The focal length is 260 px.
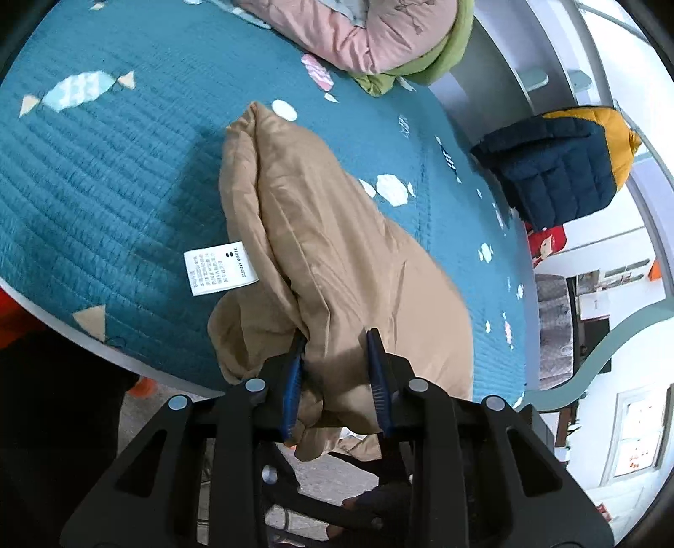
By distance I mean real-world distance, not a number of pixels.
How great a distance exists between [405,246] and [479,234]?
2.009 ft

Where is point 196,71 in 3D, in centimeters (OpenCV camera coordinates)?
(-18.9, -26.8, 22.8)

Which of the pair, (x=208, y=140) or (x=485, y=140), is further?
(x=485, y=140)

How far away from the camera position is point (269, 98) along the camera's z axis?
304 millimetres

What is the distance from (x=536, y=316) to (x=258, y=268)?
4.422 feet

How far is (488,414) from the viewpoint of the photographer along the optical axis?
0.06 metres

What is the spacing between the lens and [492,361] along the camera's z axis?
0.64 meters

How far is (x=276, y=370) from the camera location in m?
0.09

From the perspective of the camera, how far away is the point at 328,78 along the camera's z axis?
0.41 meters

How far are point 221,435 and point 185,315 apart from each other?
17.5 cm

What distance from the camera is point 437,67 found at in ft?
1.60

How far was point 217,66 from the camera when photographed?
0.25 meters

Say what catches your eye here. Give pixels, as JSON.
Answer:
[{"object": "tan garment", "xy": [337, 235]}, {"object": "pink-and-green comforter", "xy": [379, 33]}, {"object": "teal quilted bed cover", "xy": [105, 168]}]

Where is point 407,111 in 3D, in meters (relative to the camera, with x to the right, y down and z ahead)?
(0.199, -0.456, 0.621)

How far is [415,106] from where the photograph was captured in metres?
0.69

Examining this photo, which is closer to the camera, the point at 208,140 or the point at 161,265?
the point at 161,265

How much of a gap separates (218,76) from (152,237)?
25.0cm

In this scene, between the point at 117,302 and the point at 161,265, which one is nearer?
the point at 117,302
